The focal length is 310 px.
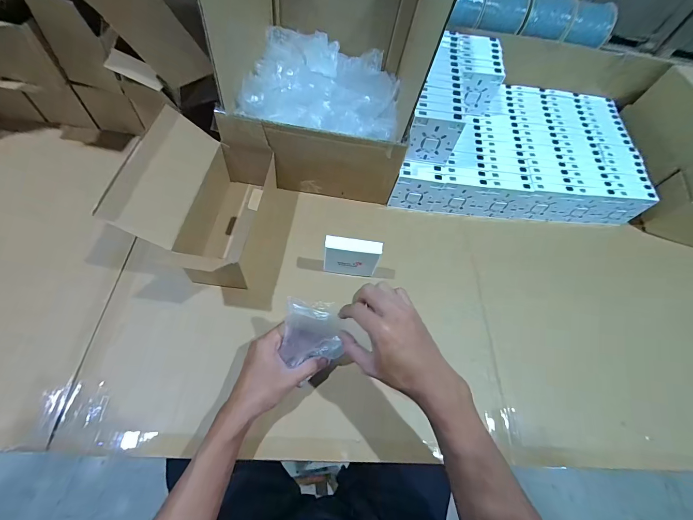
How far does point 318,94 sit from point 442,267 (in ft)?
1.482

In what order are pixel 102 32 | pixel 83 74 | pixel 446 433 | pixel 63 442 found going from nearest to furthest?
pixel 446 433 < pixel 63 442 < pixel 102 32 < pixel 83 74

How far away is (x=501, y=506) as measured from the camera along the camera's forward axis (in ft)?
0.982

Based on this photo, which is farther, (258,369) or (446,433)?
(258,369)

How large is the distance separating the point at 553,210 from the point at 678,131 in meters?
0.311

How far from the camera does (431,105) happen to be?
514 millimetres

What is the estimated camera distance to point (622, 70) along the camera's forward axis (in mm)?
708

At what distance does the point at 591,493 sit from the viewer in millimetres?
1078

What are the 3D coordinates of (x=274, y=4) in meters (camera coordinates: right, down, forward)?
(-0.135, -0.480, 0.583)

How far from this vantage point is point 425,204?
0.610m

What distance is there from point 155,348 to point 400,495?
1.408ft

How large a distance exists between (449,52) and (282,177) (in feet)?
1.298

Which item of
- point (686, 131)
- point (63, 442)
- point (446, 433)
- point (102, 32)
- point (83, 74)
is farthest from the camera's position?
point (686, 131)

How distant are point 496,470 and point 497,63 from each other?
669mm

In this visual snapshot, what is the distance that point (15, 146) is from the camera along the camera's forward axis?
560mm

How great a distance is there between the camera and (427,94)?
0.525 meters

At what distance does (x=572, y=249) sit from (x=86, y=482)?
1539mm

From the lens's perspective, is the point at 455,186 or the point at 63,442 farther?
the point at 455,186

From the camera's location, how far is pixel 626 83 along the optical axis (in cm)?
71.9

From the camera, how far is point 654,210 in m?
0.646

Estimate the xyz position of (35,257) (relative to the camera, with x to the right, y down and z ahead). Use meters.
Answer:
(-0.524, -0.003, 0.521)

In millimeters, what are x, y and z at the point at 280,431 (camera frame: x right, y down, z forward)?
(-88, 227, 410)

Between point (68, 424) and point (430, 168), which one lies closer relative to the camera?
point (68, 424)
